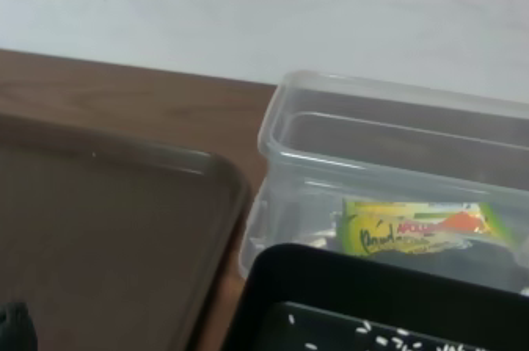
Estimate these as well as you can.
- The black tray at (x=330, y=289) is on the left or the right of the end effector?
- Right
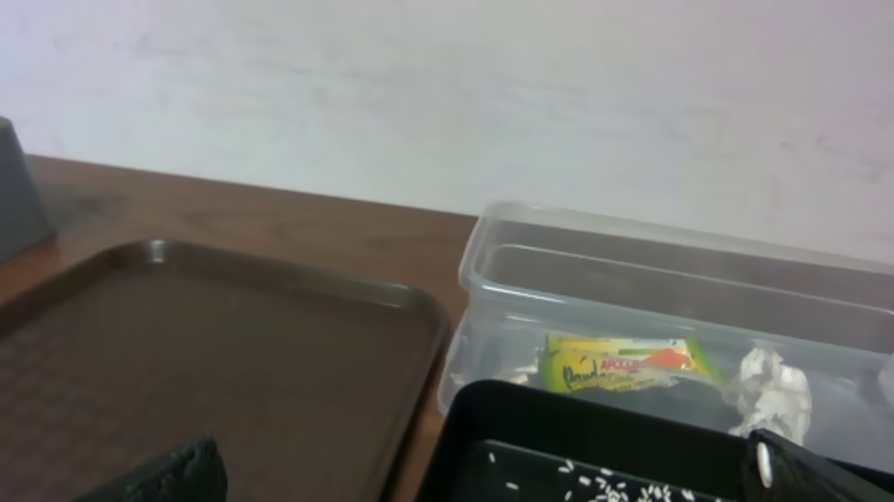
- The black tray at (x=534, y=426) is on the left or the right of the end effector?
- Right
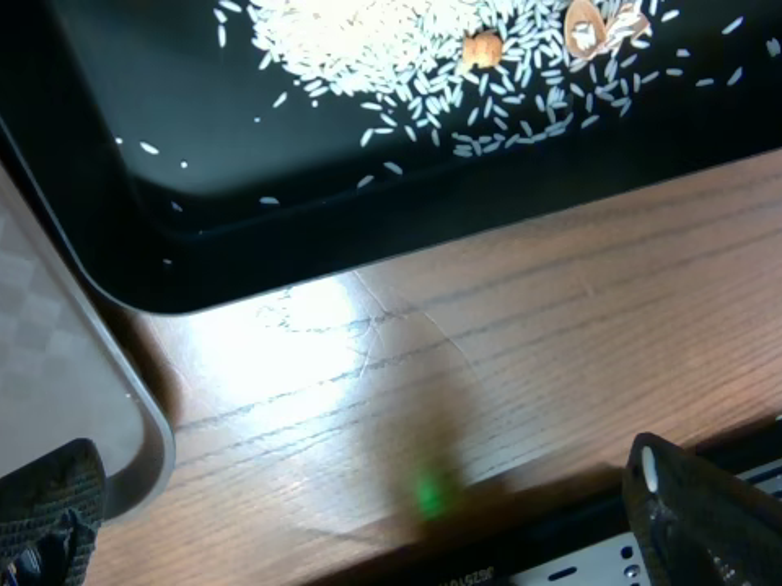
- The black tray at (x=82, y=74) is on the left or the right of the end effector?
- Left
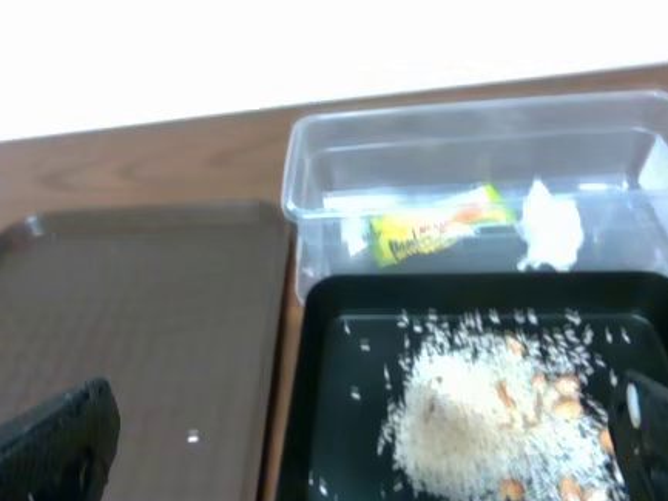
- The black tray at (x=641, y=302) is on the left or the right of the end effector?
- Right
